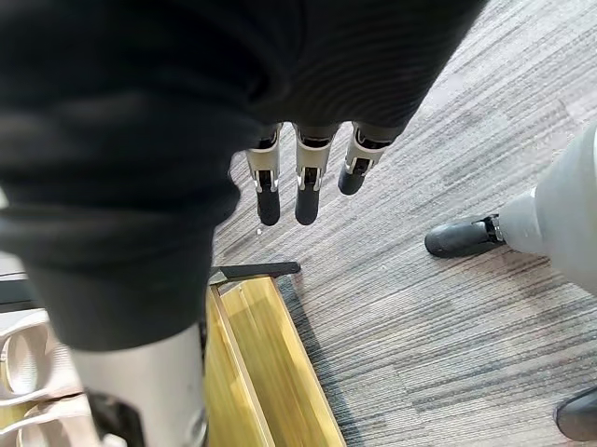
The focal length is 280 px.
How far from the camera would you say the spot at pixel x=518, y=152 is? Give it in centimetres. ~46.2 cm
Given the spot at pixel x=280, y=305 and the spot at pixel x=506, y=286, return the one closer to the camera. The spot at pixel x=506, y=286
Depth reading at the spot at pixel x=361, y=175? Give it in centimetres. ~15.9 cm
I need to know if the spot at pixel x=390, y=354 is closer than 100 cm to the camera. Yes
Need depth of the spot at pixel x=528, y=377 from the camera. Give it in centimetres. ~45.1 cm
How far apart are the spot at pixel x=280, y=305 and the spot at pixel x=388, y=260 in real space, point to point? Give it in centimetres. ~24.2 cm
